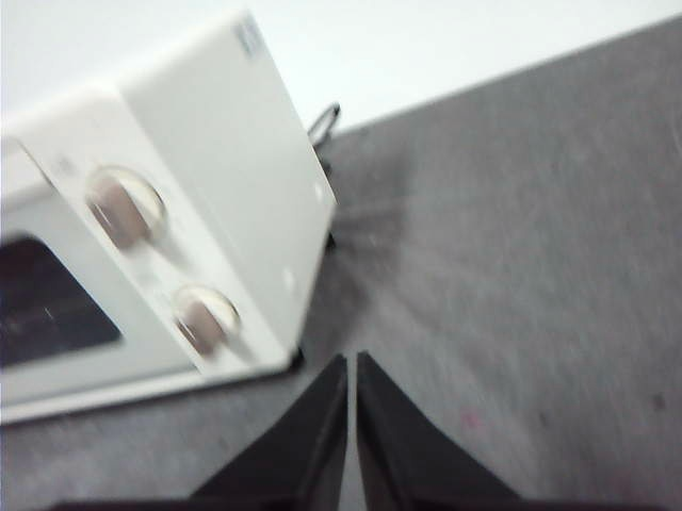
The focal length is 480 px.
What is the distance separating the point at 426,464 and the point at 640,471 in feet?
0.59

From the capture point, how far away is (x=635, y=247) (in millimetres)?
307

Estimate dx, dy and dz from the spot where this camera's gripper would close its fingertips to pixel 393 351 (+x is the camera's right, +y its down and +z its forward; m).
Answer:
(0.028, 0.034, 0.190)

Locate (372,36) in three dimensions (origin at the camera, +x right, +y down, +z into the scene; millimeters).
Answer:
(31, -292, 647)

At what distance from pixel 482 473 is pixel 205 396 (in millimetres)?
308

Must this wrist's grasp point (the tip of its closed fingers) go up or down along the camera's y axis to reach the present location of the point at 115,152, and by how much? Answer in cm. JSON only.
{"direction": "up", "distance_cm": 7.7}

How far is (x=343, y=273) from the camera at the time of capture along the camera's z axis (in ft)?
1.34

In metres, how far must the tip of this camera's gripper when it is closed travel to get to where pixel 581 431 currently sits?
0.16

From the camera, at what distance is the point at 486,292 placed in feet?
1.07

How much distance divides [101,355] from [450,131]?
436mm

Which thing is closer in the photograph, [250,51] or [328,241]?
[250,51]

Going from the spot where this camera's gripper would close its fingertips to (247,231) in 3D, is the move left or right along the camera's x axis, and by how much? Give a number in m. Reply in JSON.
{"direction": "left", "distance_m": 0.060}

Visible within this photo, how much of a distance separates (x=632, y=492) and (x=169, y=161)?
0.815ft

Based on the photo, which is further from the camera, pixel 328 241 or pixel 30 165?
pixel 328 241

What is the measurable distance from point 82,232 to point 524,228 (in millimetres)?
296

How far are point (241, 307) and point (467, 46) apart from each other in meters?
0.53

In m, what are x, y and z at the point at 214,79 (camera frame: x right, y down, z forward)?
(-0.077, -0.100, 0.275)

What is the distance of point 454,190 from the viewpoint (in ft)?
1.49

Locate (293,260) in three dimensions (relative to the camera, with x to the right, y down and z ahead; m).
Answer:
(-0.039, 0.004, 0.330)

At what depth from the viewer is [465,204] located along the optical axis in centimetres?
42.6

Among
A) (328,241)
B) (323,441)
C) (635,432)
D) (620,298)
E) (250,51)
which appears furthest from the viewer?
(328,241)

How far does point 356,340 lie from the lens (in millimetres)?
335

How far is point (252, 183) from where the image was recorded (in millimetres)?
296

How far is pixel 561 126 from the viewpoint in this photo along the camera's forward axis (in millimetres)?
479

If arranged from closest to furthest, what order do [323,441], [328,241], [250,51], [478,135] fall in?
[323,441]
[250,51]
[328,241]
[478,135]

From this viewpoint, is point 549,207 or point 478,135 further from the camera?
point 478,135

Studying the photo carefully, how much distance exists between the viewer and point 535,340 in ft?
0.91
